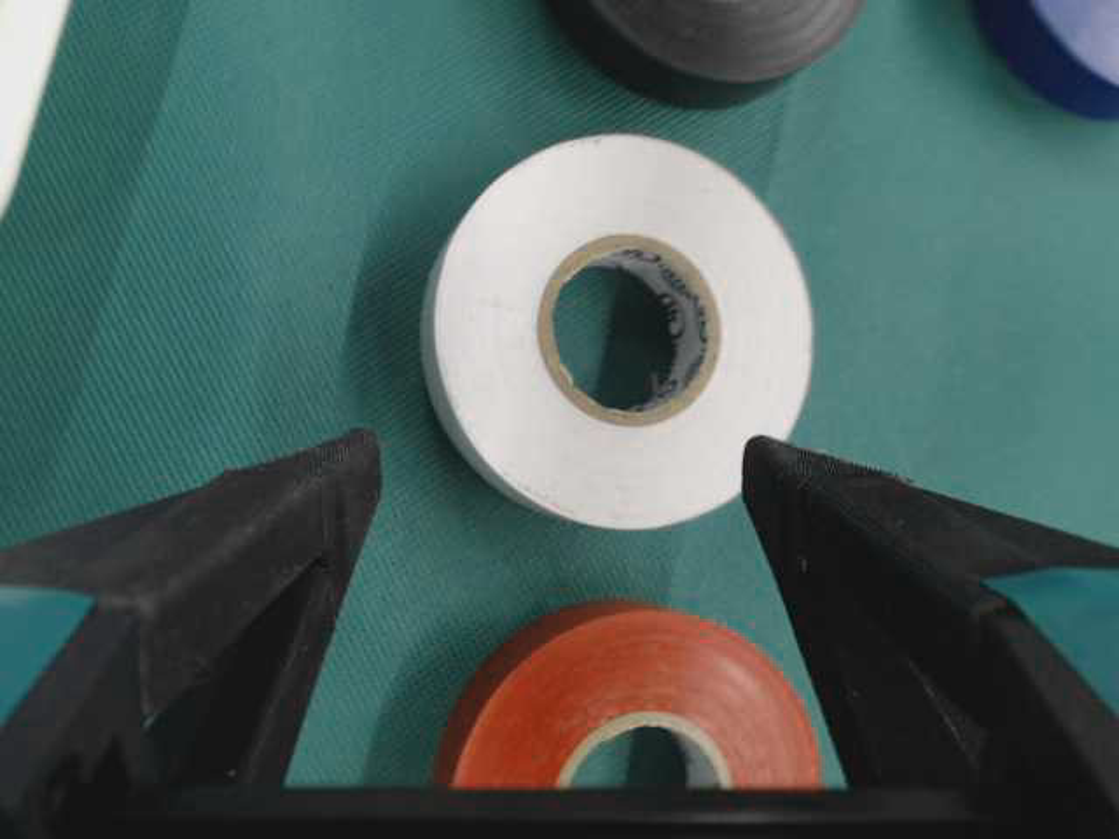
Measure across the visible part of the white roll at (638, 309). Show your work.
Physical size ≈ 7.7 cm
Endpoints: (492, 482), (743, 186)
Size in pixels = √((743 - 492)² + (482 - 186)²) = 388 px
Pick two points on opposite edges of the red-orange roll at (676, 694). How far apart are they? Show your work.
Physical size ≈ 6.4 cm
Endpoints: (464, 694), (796, 694)
Size in pixels = 796 - 464 = 332 px
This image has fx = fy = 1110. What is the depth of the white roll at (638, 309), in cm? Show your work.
Depth = focal length · physical size / size in pixels = 1110 · 7.7 / 388 = 22.0 cm
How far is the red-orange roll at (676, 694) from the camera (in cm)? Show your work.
Depth = focal length · physical size / size in pixels = 1110 · 6.4 / 332 = 21.4 cm
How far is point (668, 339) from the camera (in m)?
0.235
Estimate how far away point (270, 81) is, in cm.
21.6
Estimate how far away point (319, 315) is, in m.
0.215
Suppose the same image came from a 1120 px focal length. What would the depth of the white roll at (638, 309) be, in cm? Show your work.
Depth = focal length · physical size / size in pixels = 1120 · 7.7 / 388 = 22.2 cm
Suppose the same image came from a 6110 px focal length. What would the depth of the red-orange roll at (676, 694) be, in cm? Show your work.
Depth = focal length · physical size / size in pixels = 6110 · 6.4 / 332 = 117.8 cm
